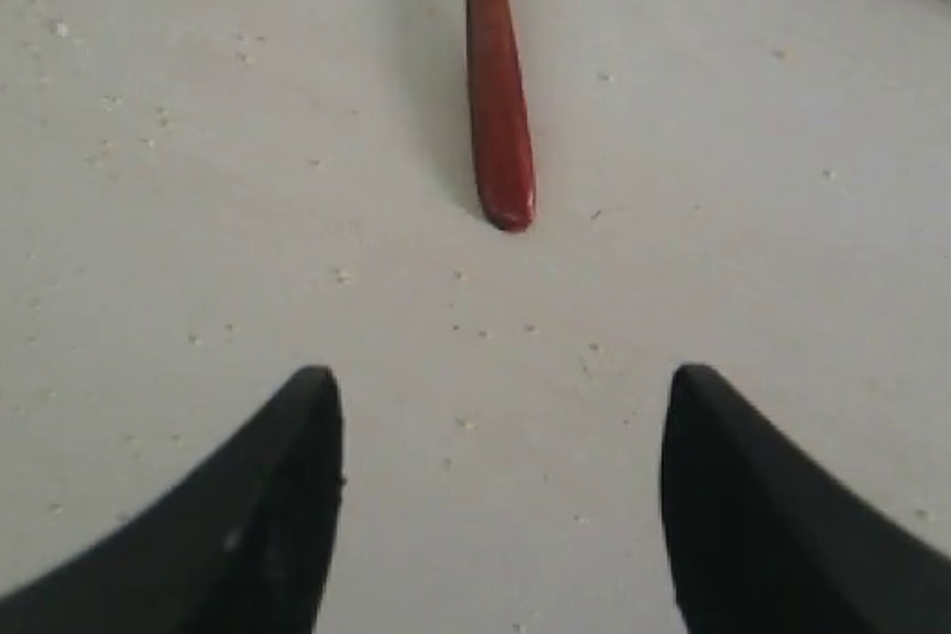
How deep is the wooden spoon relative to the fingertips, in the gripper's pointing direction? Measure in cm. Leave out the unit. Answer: 11.5
